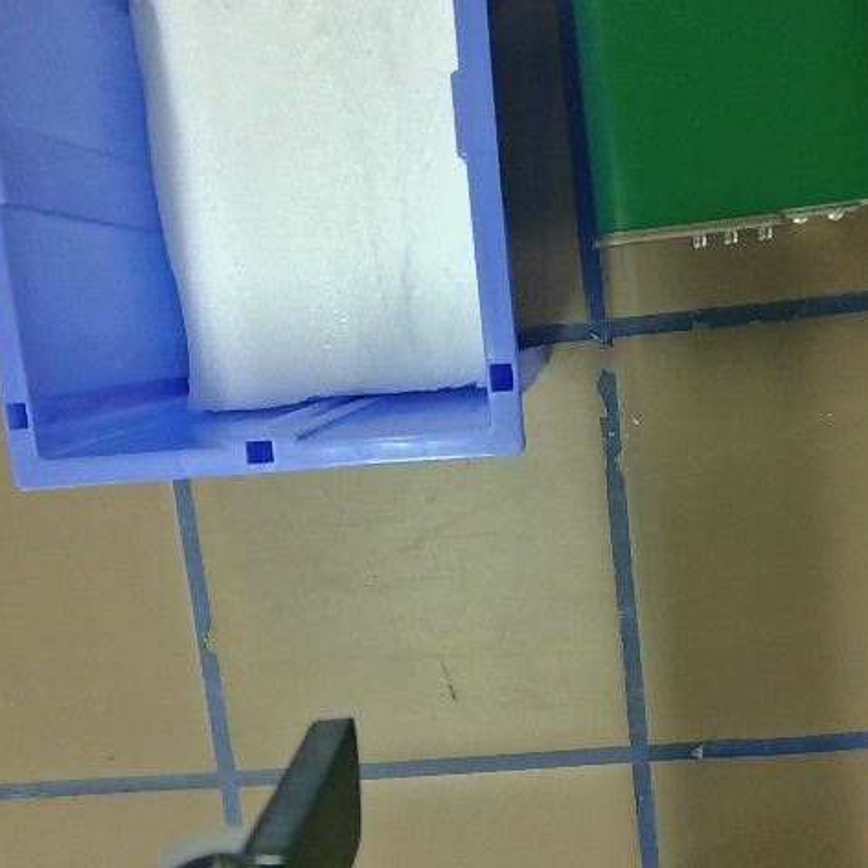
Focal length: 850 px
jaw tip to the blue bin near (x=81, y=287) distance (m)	0.316
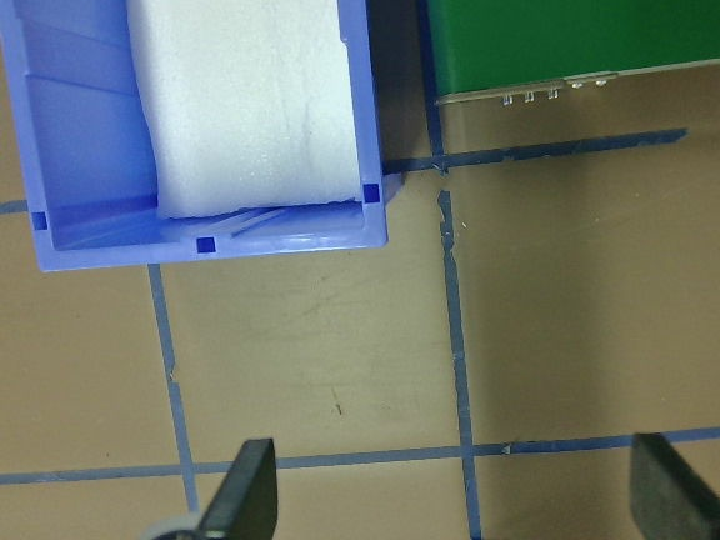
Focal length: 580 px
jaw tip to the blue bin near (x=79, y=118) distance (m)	0.320
